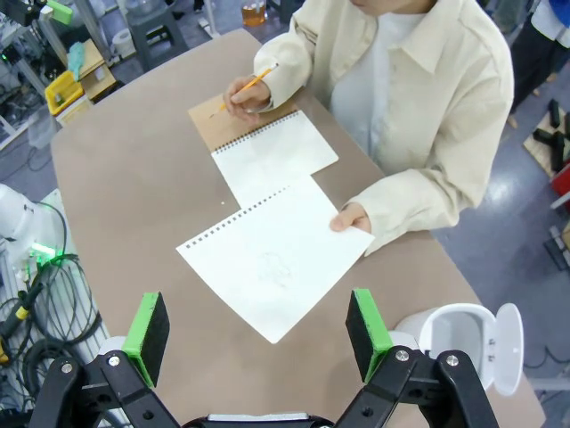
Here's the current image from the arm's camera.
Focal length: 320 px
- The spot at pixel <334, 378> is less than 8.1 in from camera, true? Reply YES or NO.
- NO.
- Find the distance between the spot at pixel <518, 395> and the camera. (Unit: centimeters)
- 43.8 cm.
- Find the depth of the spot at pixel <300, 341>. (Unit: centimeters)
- 49.7 cm.
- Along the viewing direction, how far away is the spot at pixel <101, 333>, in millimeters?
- 626 mm.
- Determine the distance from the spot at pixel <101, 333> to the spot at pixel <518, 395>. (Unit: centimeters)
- 89.3 cm.
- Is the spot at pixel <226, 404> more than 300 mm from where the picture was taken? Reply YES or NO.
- YES.
